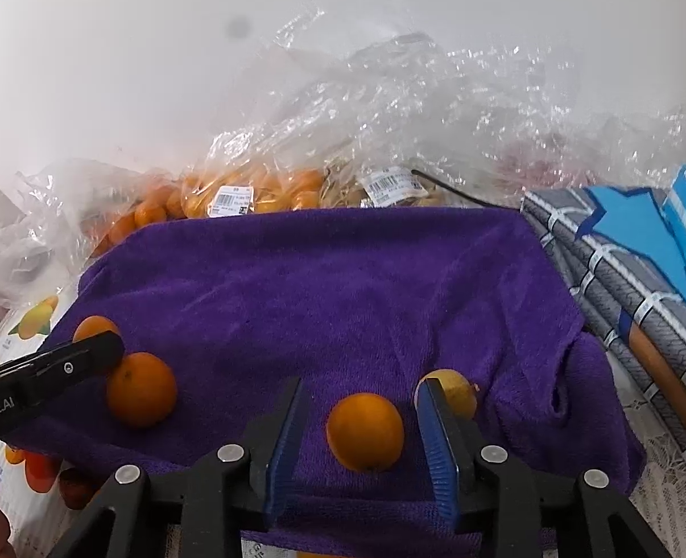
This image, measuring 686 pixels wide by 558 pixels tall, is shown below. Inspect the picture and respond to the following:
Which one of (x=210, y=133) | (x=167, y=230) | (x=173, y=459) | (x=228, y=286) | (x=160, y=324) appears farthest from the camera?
(x=210, y=133)

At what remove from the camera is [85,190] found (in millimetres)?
281

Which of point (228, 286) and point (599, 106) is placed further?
point (599, 106)

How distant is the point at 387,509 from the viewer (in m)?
0.09

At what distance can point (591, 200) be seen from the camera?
0.21m

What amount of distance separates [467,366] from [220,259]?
0.21 metres

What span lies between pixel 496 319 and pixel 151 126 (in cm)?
48.3

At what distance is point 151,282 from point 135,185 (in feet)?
0.54

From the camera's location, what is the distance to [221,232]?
0.28 metres

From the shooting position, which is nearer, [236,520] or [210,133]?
[236,520]

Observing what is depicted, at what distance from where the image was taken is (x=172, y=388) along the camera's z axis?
0.17m

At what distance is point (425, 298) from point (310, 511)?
14.7 cm

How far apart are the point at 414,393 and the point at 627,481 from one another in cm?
10.0

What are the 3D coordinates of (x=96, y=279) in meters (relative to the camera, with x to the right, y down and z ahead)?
(-0.203, -0.002, 0.237)

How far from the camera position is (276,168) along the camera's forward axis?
344 millimetres

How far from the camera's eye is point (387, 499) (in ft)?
0.40

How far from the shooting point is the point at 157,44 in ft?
1.10

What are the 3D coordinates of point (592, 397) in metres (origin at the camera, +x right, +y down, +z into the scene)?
(0.105, 0.049, 0.114)

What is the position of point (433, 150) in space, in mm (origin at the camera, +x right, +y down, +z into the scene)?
(84, -122, 309)

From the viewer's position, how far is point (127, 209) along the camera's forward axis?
1.129 ft

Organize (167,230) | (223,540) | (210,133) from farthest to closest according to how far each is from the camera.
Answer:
1. (210,133)
2. (167,230)
3. (223,540)

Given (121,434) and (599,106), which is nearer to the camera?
(121,434)

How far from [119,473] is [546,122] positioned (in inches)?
16.50
